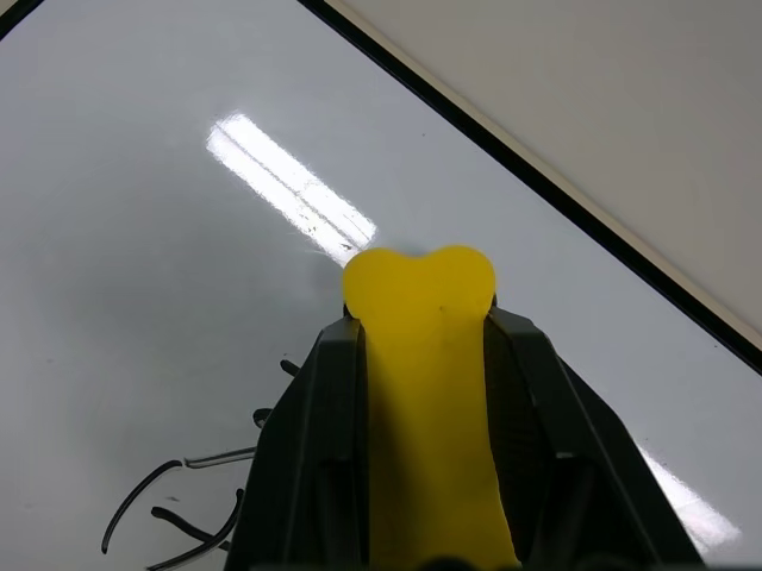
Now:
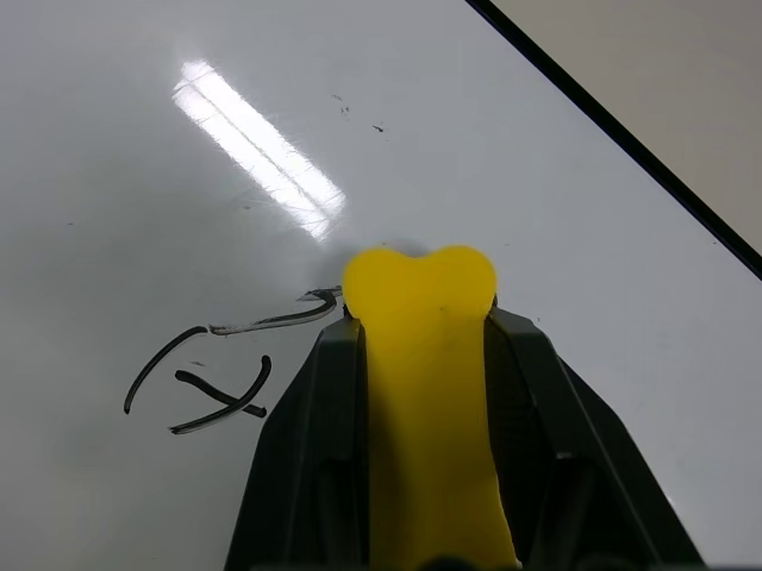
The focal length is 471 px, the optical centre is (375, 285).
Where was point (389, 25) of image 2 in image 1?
[356, 138]
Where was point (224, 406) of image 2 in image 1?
[200, 543]
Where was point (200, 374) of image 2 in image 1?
[176, 510]
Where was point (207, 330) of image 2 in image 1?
[182, 463]
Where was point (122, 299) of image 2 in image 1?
[99, 434]
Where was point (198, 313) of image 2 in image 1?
[172, 447]
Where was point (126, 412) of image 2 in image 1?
[104, 552]
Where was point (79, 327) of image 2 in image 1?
[59, 465]
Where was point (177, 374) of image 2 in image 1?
[153, 510]
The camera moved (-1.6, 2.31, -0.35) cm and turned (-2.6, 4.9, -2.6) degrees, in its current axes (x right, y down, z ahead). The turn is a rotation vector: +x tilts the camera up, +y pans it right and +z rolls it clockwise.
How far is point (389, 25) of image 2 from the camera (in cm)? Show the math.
Match in image 1: (356, 138)
Lens distortion: small
Without the rotation = (356, 138) rotated by (2.6, -4.9, 2.6) degrees = (322, 111)
Shift in y = 111 - 25 = 86 px
Pixels from centre = 111 - 285 = -174 px
Depth = (focal length * move down - pixels from centre * move ahead) / shift = (471 * 2.31 - (-174) * (-0.35)) / 86 = (1088.01 - 60.9) / 86 = 1027.11 / 86 = 11.9 cm
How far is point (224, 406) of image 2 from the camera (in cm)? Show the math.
Match in image 1: (200, 543)
Lens distortion: small
Without the rotation = (200, 543) rotated by (2.6, -4.9, 2.6) degrees = (146, 516)
Shift in y = 516 - 406 = 110 px
Pixels from centre = 516 - 285 = 231 px
Depth = (focal length * move down - pixels from centre * move ahead) / shift = (471 * 2.31 - 231 * (-0.35)) / 110 = (1088.01 - (-80.85)) / 110 = 1168.86 / 110 = 10.6 cm
